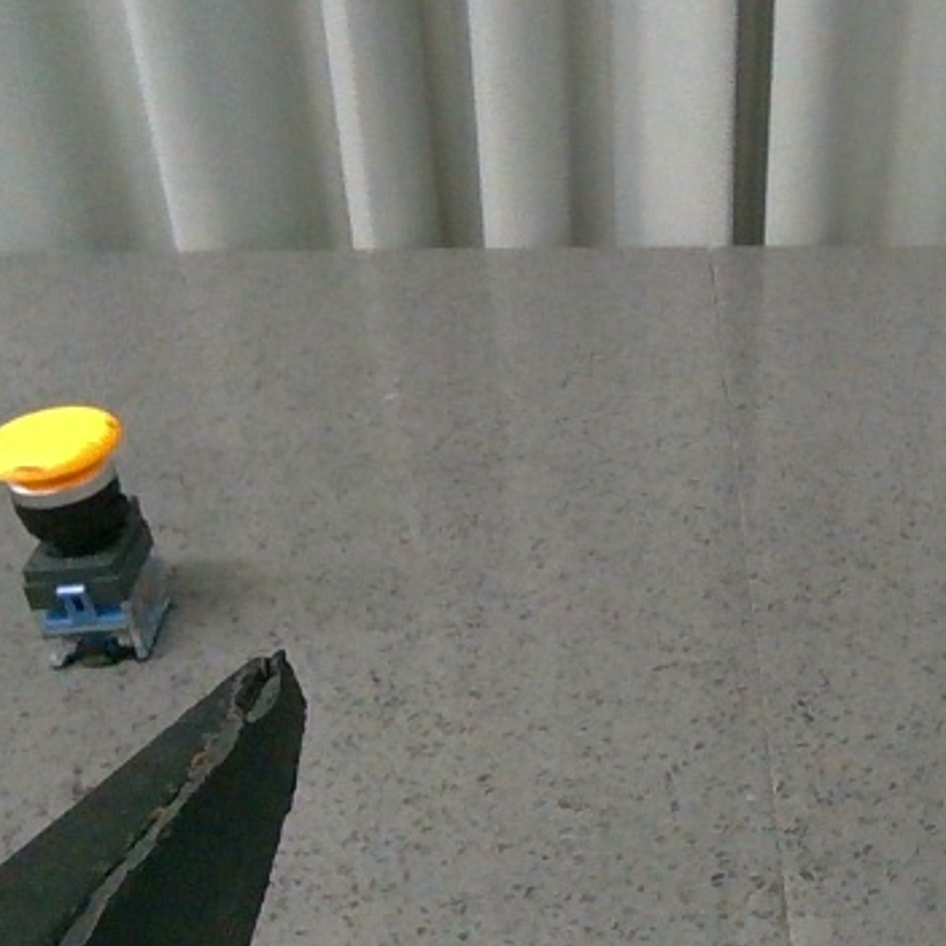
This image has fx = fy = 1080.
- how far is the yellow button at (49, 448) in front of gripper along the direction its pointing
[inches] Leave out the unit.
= 7.5
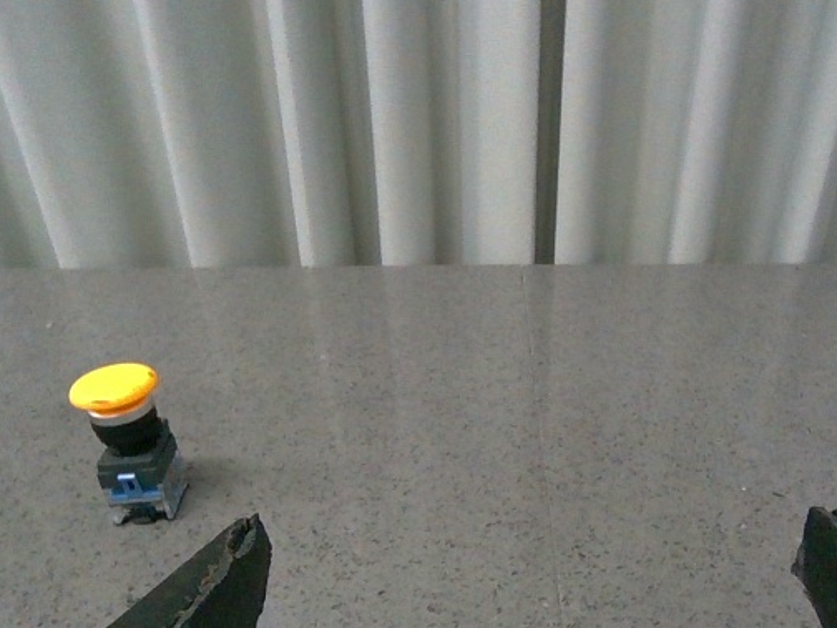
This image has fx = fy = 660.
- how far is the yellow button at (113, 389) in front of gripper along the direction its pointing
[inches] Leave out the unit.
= 7.5
